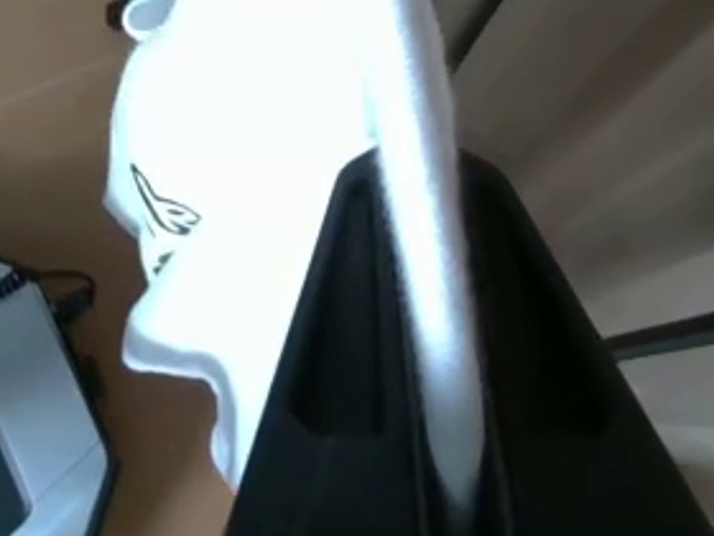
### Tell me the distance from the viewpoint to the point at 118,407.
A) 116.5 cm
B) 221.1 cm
A)

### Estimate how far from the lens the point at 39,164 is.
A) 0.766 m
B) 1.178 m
B)

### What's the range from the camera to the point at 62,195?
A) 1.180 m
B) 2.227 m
A)

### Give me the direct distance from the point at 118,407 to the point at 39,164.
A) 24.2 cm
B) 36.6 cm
B)

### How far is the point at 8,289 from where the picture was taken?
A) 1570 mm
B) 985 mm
B)

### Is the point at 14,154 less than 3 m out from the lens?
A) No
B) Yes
B)

